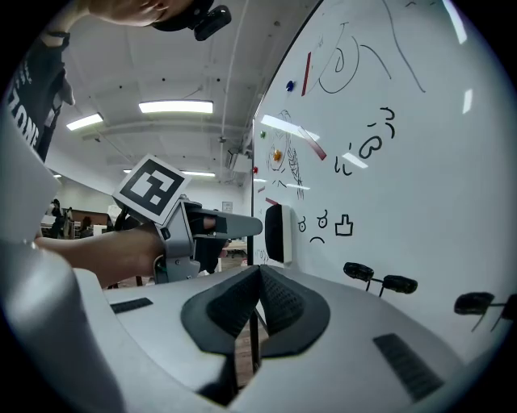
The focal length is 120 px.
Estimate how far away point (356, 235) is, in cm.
11.1
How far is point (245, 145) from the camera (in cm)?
246.9
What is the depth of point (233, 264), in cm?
335.5
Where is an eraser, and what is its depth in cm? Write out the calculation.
Location: (275, 234)
Edge pixels: (278, 204), (278, 261)
Apparent span = 261 − 204 = 57 px
Actual span ≈ 11.0 cm
Depth = focal length × actual span / apparent span = 120 × 11.0 / 57 = 23.2 cm
